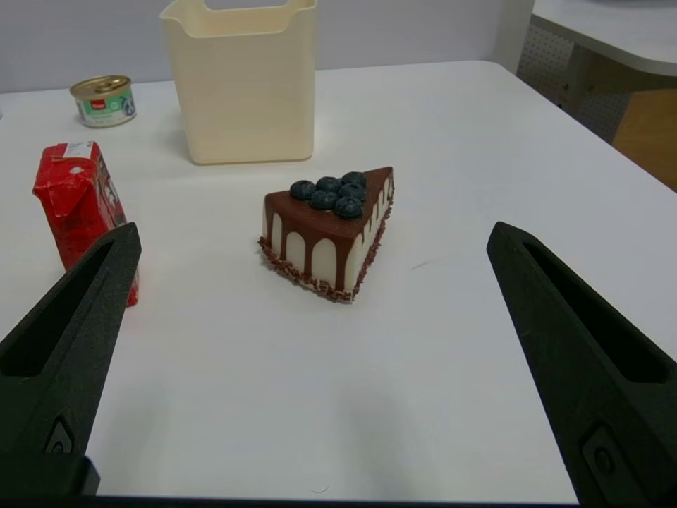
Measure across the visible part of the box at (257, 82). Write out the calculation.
Actual size ≈ 11.3 cm
Edges: (175, 82), (314, 82)
Apparent size = 314 − 175 = 139 px
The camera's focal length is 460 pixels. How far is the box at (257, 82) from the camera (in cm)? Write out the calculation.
Distance from the camera = focal length × actual size / apparent size = 460 × 11.3 / 139 = 37.4 cm
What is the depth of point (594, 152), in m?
0.396
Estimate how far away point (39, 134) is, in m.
0.500
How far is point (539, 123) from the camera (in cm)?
44.9
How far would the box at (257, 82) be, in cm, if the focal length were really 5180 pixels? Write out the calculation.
Distance from the camera = focal length × actual size / apparent size = 5180 × 11.3 / 139 = 421.1 cm
